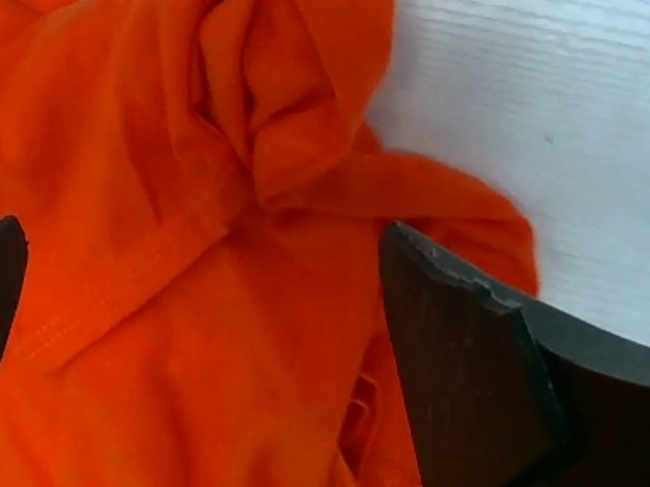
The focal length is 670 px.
* **the orange cloth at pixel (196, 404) lateral displacement relative to the gripper:** 0.7 cm left.
* **forward fingertip travel left to the orange cloth:** 1.6 cm.
